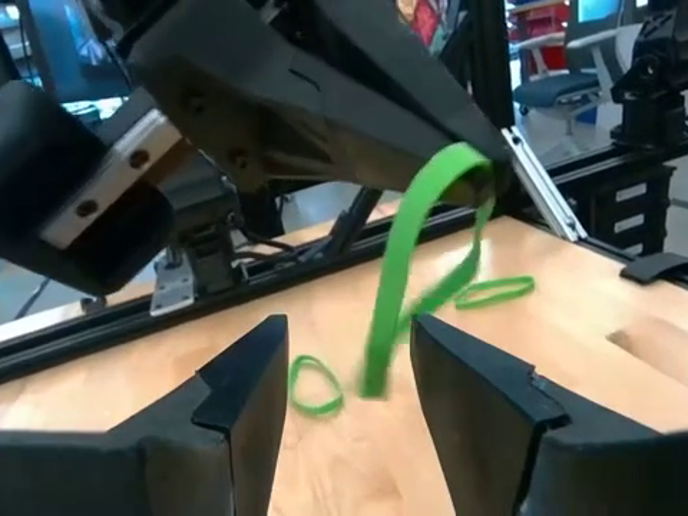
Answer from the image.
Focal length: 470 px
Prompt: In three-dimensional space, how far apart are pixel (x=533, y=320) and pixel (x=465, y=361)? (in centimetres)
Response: 33.8 centimetres

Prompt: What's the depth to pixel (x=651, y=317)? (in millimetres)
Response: 363 millimetres

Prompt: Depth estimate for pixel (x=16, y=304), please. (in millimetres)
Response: 2987 millimetres

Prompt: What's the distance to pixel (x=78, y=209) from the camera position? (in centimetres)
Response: 12.6 centimetres

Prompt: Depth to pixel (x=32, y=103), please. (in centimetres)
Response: 10.5 centimetres

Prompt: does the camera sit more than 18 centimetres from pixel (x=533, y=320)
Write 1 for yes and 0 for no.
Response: 1

